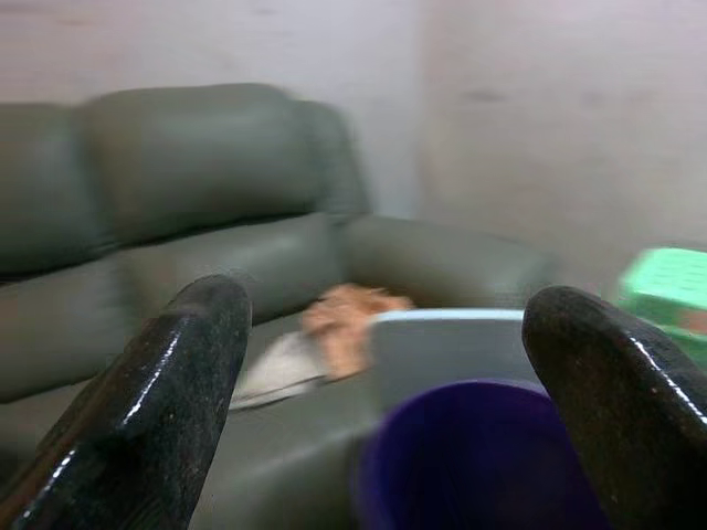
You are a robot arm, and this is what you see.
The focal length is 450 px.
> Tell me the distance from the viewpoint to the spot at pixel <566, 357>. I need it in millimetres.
Close to 83 mm.
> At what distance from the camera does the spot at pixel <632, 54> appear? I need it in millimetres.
Somewhere near 952 mm.
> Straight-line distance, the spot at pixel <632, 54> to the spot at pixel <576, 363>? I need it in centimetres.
Looks like 113.2 cm.
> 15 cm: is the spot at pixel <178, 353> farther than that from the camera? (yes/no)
no
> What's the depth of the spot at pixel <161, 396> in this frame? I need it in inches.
Approximately 2.4 in.
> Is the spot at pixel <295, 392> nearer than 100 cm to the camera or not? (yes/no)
yes
